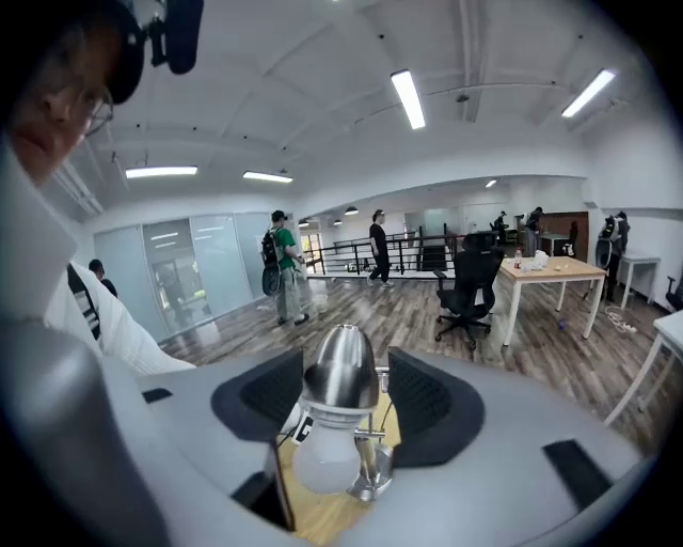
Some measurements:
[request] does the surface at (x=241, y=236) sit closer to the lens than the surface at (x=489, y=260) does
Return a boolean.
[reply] False
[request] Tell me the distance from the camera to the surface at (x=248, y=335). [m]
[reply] 2.28 m
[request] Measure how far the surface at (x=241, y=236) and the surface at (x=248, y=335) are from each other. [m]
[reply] 2.74 m
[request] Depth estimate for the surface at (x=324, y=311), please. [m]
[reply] 2.82 m
